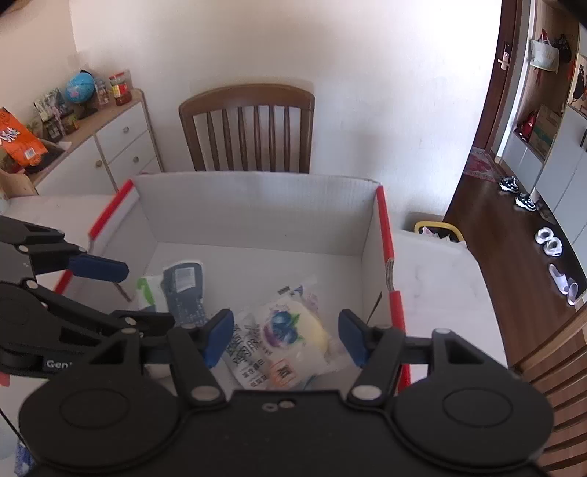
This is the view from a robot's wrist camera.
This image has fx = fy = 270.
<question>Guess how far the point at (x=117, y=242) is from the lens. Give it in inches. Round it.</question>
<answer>10 inches</answer>
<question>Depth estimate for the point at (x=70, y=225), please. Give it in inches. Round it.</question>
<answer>15 inches</answer>
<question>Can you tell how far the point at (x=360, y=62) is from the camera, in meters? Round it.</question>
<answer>0.70 meters</answer>
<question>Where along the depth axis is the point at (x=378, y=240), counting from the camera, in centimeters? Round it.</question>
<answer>23 centimeters</answer>
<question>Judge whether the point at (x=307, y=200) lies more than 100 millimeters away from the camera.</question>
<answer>Yes</answer>
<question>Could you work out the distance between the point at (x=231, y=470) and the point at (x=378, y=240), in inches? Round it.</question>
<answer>9 inches</answer>
